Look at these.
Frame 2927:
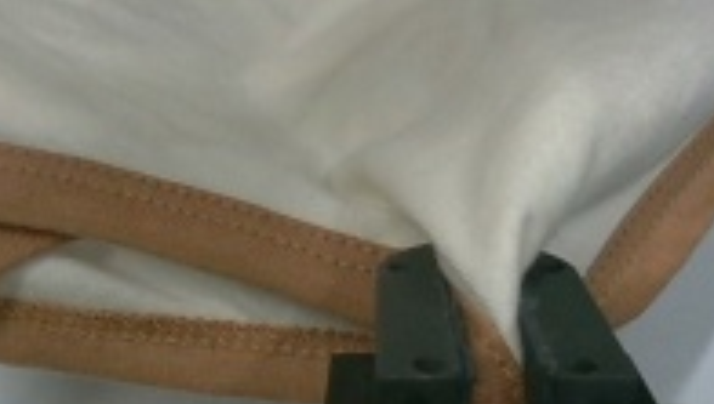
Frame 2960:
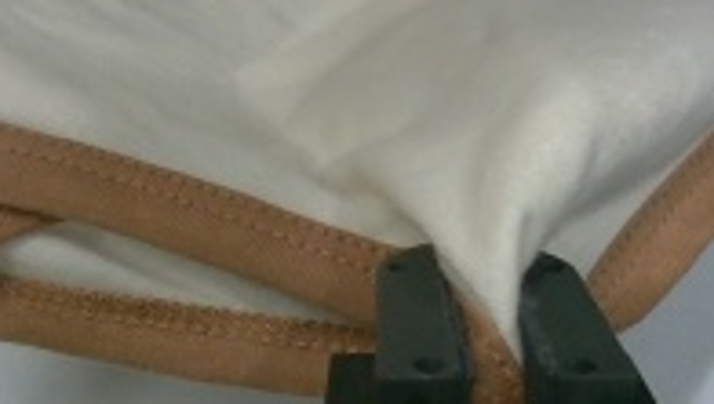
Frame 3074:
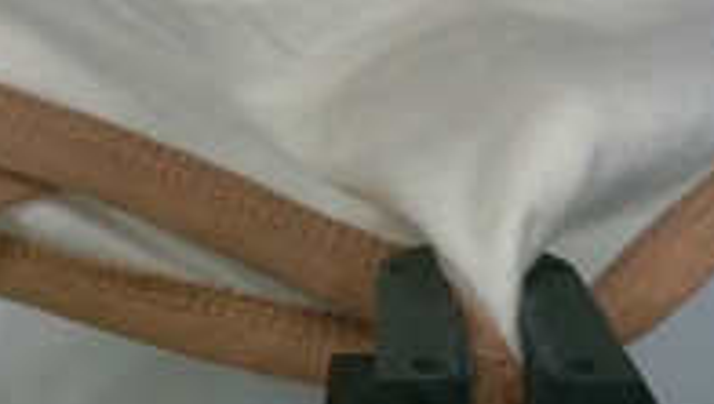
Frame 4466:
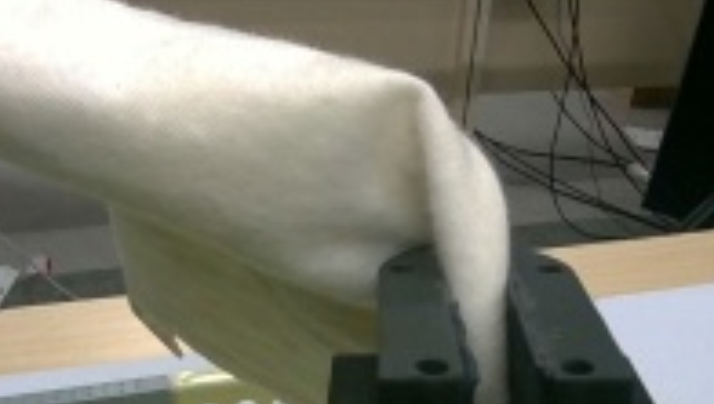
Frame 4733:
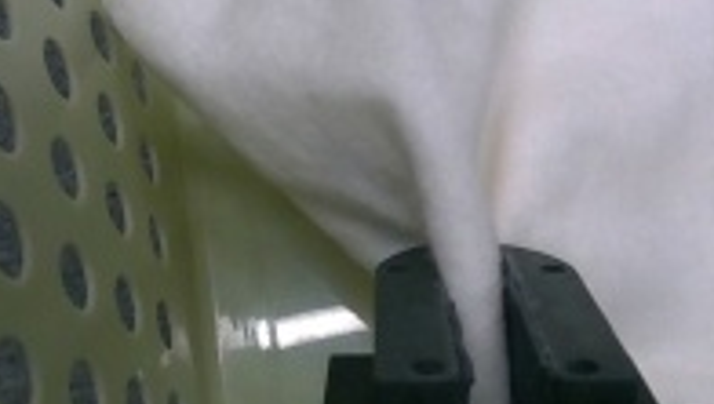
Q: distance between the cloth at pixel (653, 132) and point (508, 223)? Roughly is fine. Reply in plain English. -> Estimated: 33 mm.
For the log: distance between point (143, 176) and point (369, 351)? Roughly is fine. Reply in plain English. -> Estimated: 50 mm.
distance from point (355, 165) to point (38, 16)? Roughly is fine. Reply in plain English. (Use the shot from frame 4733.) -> roughly 47 mm
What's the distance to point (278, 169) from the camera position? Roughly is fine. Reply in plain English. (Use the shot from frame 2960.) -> Estimated at 145 mm.
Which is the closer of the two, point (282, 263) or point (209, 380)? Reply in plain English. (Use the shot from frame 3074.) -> Point (282, 263).
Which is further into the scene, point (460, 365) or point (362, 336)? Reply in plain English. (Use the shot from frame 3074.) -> Point (362, 336), by depth.
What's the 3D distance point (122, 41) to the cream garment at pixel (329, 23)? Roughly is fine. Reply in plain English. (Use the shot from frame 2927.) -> I get 44 mm.
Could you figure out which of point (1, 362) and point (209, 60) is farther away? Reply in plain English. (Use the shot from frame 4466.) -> Point (1, 362) is the more distant one.
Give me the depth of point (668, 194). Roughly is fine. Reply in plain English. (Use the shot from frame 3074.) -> Maybe 133 mm.
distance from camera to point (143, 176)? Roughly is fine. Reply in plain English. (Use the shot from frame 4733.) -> 135 mm from the camera.
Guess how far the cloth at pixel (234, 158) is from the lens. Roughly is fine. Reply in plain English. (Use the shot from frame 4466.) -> 114 mm or so.
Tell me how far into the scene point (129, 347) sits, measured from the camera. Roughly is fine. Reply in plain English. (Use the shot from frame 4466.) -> That's 490 mm.
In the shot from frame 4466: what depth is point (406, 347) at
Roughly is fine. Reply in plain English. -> The depth is 82 mm.
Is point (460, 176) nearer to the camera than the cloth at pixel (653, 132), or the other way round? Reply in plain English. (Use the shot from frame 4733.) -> The nearer one is point (460, 176).
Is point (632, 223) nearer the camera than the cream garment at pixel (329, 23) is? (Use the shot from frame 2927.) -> yes
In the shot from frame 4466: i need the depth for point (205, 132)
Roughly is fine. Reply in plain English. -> Around 113 mm.
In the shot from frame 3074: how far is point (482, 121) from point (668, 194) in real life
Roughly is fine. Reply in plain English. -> Close to 35 mm.
